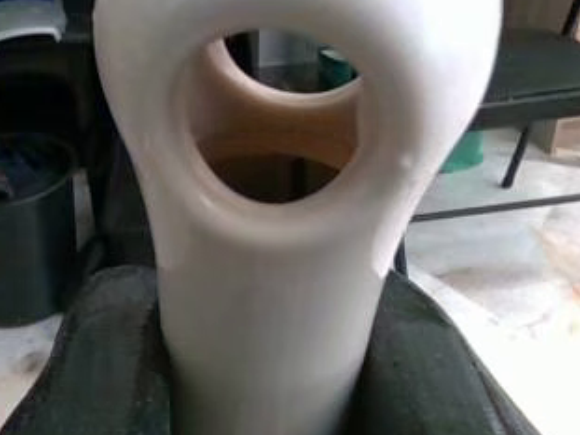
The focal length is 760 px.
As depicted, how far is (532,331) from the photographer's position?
1.287m

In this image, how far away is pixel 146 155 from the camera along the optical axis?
0.061 metres

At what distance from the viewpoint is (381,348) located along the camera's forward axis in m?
0.077

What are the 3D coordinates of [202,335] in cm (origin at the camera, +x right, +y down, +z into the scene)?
(-0.8, 1.1, 6.8)

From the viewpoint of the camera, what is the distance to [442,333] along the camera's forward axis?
7.8cm

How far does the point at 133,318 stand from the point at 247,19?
33 mm

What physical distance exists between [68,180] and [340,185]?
1194 mm

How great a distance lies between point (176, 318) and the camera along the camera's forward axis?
70 millimetres

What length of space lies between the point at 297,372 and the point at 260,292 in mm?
10

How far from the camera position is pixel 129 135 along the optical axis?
0.201 feet

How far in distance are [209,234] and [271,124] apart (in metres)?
0.013

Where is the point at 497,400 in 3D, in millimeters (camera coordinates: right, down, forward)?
(18, 16, 70)

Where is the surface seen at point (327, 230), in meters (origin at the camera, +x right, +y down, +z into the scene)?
(0.003, 0.001, 0.061)

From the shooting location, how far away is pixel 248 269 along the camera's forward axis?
2.45 inches

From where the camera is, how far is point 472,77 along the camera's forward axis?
0.065 m

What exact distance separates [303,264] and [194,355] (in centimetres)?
1.6

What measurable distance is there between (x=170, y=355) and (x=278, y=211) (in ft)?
0.070

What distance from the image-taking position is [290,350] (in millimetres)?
67
